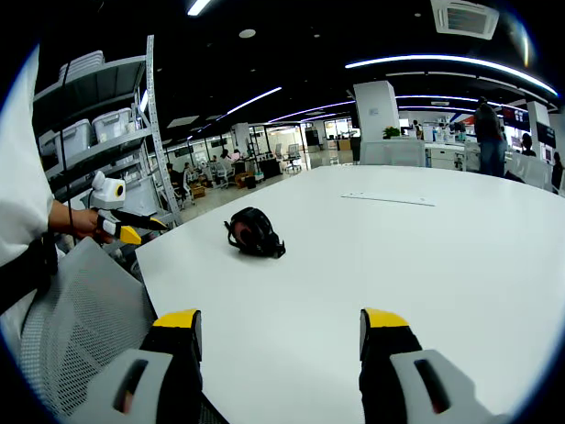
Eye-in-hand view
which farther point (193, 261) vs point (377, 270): Point (193, 261).
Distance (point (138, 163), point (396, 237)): 272.0 centimeters.
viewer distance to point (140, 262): 41.2 centimeters.
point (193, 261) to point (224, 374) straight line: 28.3 centimeters.
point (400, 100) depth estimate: 474.7 centimeters.
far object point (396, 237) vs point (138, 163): Point (138, 163).
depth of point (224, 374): 13.8 centimeters.
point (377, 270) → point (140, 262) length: 55.3 centimeters.
